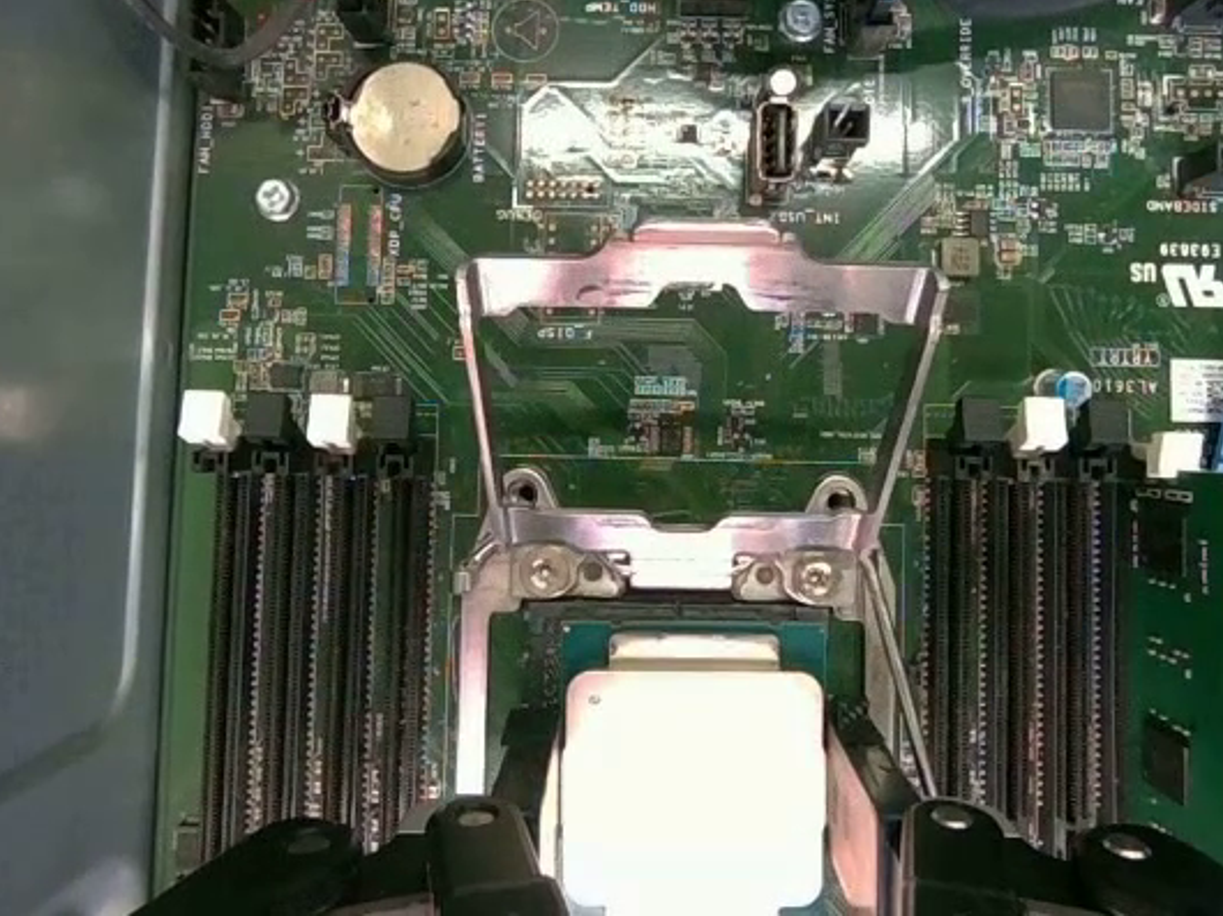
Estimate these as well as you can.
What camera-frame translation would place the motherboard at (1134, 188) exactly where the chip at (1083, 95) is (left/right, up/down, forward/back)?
0.9 cm left, 1.7 cm up, 0.1 cm forward.
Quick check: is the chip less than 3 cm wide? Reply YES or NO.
YES.
